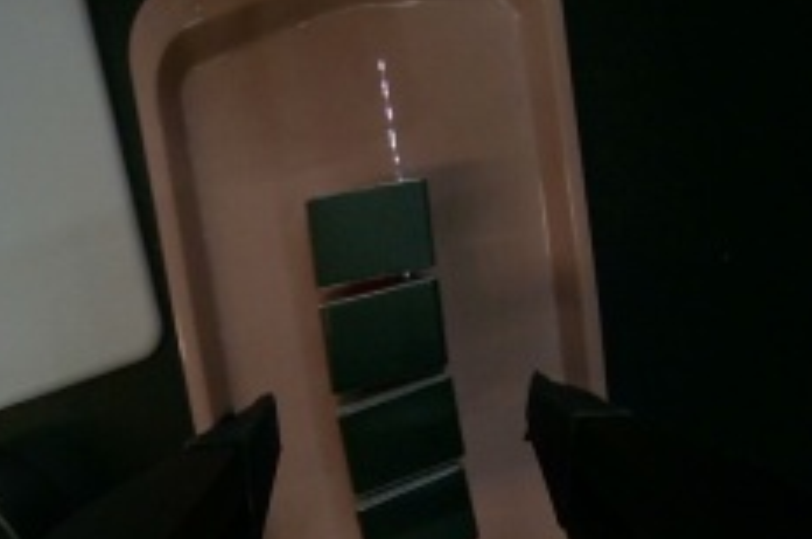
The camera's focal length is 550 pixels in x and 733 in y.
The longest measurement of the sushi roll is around 38 mm.
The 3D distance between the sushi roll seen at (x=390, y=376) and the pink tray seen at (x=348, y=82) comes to 86 mm.
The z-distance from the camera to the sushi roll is 176 mm.
